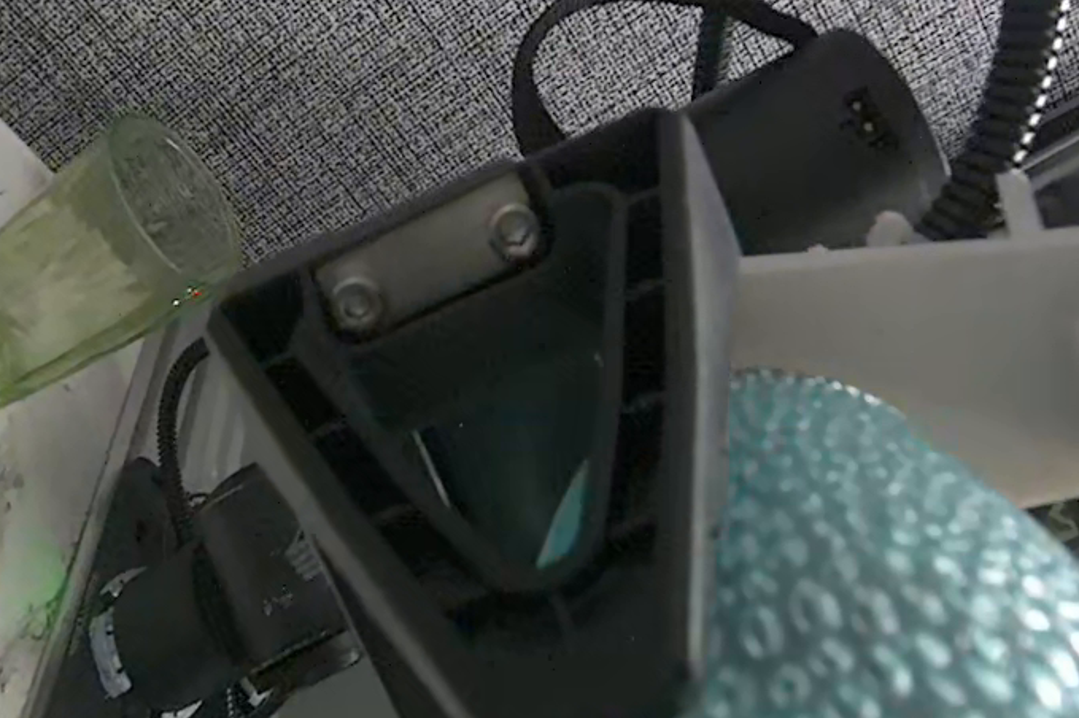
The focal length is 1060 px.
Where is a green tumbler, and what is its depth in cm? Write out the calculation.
Pixel: (118, 245)
Endpoints: (14, 217), (132, 339)
Span in pixels = √((132 - 14)² + (339 - 217)²) = 170 px
Actual span ≈ 7.0 cm
Distance from the camera = focal length × actual span / span in pixels = 1060 × 7.0 / 170 = 43.6 cm
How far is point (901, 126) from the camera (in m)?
0.223
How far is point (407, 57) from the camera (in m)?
0.692
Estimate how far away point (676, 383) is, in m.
0.096
